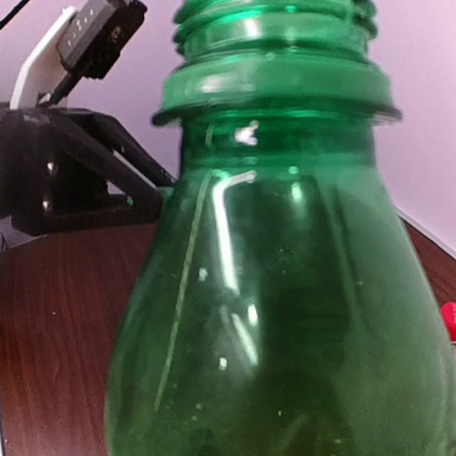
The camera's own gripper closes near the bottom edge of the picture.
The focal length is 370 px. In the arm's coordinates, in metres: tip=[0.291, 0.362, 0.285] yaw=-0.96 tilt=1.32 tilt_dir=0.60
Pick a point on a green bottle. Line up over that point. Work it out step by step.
Green bottle: pixel (282, 379)
Spot straight below the gripper: (288, 447)
Error right in the image ≈ -0.003 m
Error up in the image ≈ -0.014 m (as if seen from straight overhead; perspective puts the point's pixel above the landing spot)
Image right, in the arm's axes = (cos(yaw), sin(yaw)) = (cos(-0.96), sin(-0.96)) = (0.574, -0.819)
Image up, in the arm's axes = (-sin(yaw), cos(yaw)) = (0.819, 0.574)
Move = error right × image right + error up × image up = -0.003 × (0.574, -0.819) + (-0.014) × (0.819, 0.574) = (-0.013, -0.006) m
Target = tip + move = (0.291, 0.362) + (-0.013, -0.006) = (0.278, 0.356) m
Length of the move = √((-0.013)² + (-0.006)²) = 0.014 m
Lined up to begin with (within 0.02 m)? 0.014 < 0.02, so yes
